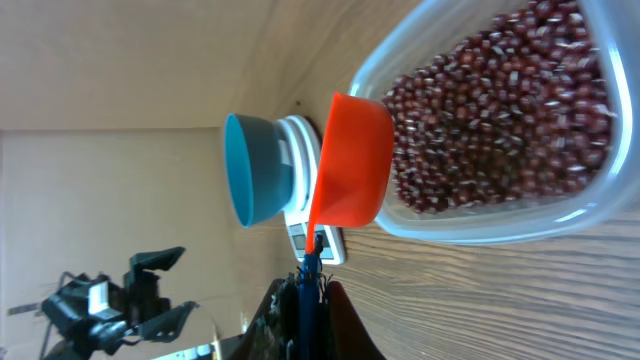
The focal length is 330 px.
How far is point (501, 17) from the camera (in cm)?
15.8
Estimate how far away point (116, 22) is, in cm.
54.0
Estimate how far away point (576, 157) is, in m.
0.140
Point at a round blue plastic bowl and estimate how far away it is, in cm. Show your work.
Position in the image: (258, 166)
Opposite edges: (247, 116), (269, 217)
Size in the image = sqrt((269 - 247)**2 + (217 - 116)**2) = 103 px
True size ~ 13.9 cm
Depth = focal length * true size / size in the image = 330 * 13.9 / 103 = 44.5 cm
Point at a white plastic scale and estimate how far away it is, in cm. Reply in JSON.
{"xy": [301, 146], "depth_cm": 42.9}
